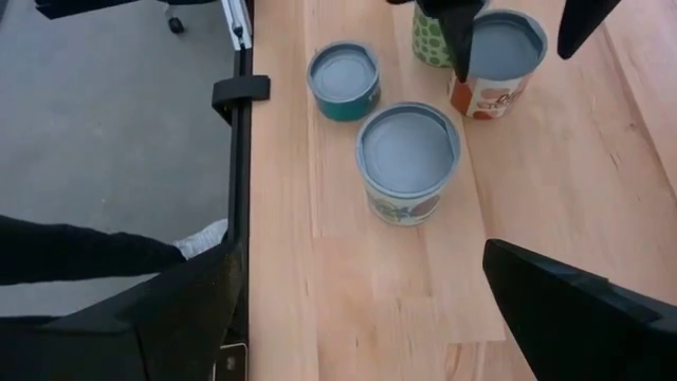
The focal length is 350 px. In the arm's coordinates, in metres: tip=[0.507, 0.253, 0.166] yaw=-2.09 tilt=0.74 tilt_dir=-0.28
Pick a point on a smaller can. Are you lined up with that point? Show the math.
Smaller can: at (342, 75)
Spot straight below the gripper: (395, 292)
Gap right in the image: about -0.035 m
Gap up in the image: about 0.183 m
Image right, in the arm's axes = (cos(yaw), sin(yaw)) = (cos(-2.09), sin(-2.09)) = (-0.496, -0.868)
Image up, in the arm's axes = (-sin(yaw), cos(yaw)) = (0.868, -0.496)
Move = gap right * image right + gap up * image up = -0.035 * (-0.496, -0.868) + 0.183 * (0.868, -0.496) = (0.176, -0.060) m
New position = tip + move = (0.507, 0.253) + (0.176, -0.060) = (0.683, 0.193) m
Distance to move = sqrt(0.176^2 + (-0.060)^2) = 0.186 m
Lined up (within 0.02 m)? 0.186 >= 0.02, so no
